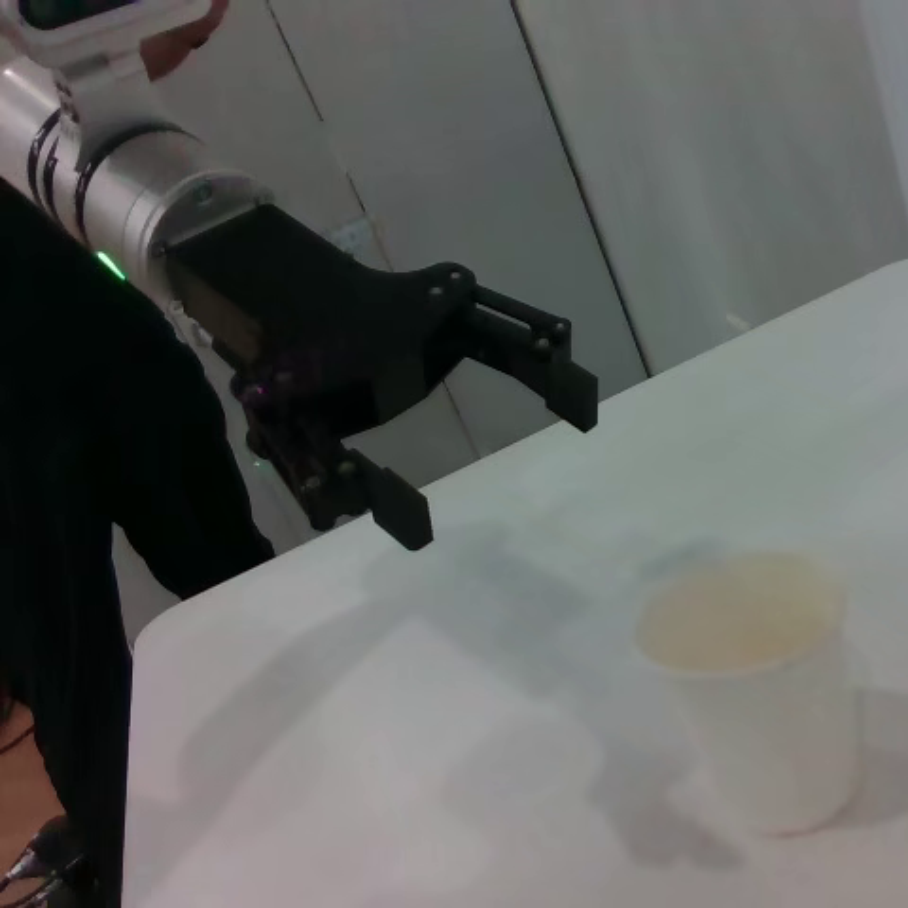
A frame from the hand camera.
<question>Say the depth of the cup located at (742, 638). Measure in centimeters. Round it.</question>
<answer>41 centimeters</answer>
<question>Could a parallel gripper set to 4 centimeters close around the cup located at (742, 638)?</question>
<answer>nope</answer>
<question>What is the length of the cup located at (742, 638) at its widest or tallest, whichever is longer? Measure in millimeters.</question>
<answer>97 millimeters</answer>
